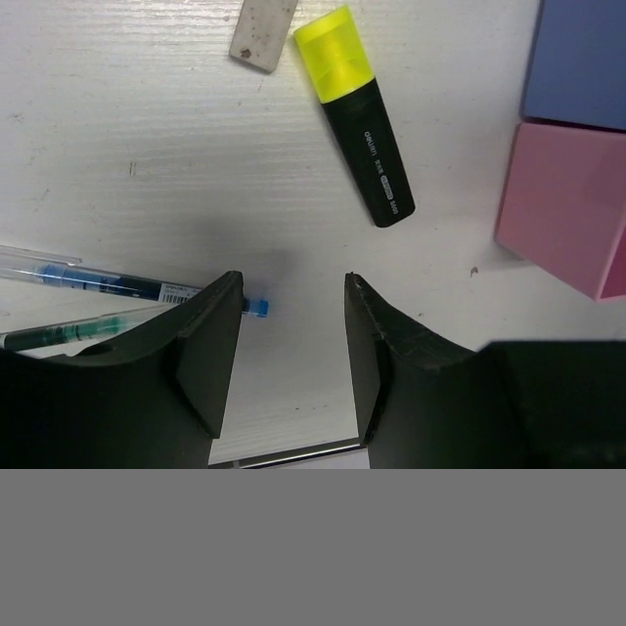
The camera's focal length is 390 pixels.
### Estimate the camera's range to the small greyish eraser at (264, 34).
157 millimetres

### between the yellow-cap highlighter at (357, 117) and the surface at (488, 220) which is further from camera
the surface at (488, 220)

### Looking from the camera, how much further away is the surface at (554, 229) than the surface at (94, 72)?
29 millimetres

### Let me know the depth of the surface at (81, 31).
153 millimetres

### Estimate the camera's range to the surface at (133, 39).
157 millimetres

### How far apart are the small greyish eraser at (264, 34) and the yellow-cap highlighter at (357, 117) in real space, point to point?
53 millimetres

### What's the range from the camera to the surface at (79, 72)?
158 millimetres

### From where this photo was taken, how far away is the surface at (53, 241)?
181 millimetres

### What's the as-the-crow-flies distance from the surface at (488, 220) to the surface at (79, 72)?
224 millimetres

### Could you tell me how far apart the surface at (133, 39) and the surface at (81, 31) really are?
19 millimetres

